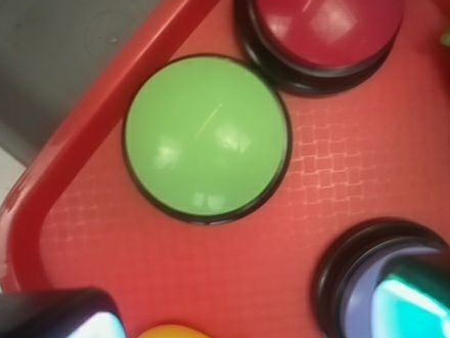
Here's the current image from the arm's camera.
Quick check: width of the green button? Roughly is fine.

7 cm

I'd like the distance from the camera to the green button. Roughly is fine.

14 cm

